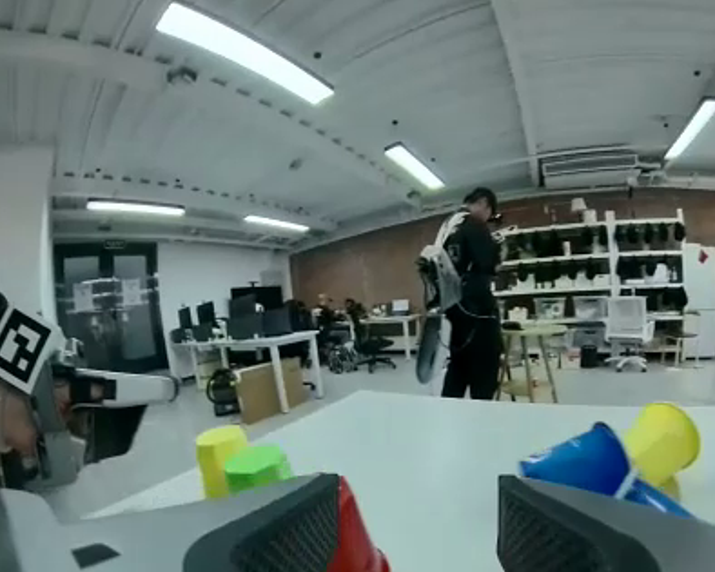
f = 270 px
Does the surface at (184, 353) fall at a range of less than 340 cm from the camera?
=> No
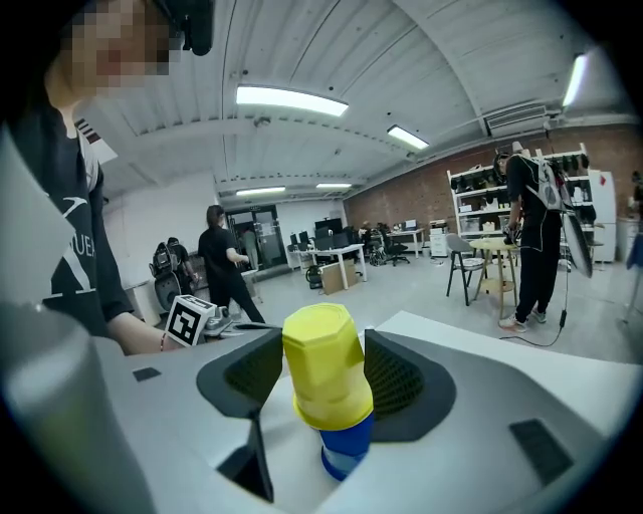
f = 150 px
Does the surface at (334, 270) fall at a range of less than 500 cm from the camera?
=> Yes
